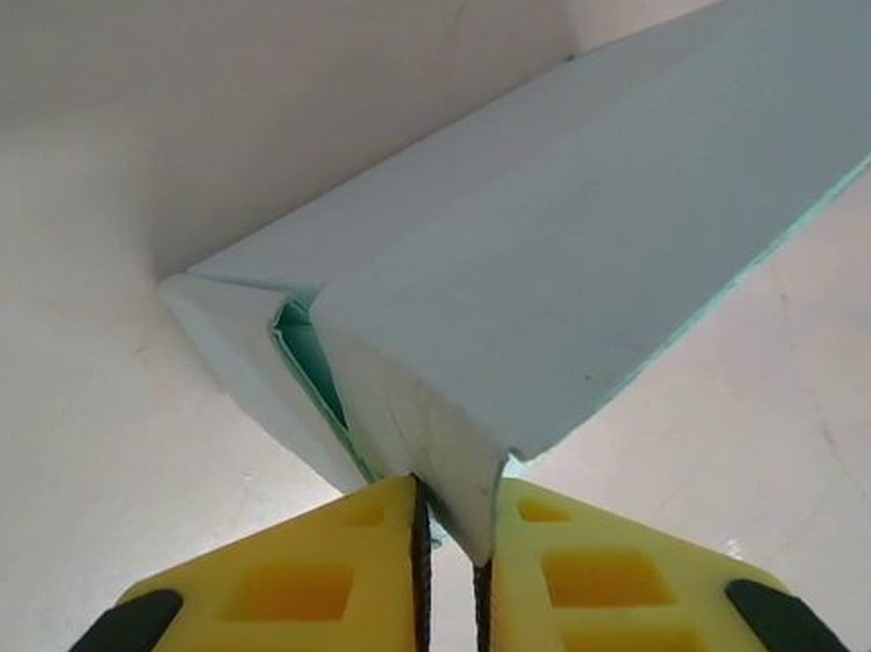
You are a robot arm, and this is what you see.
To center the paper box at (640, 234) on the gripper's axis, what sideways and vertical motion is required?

right: 0.9 in, up: 1.5 in

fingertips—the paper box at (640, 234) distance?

1.7 in

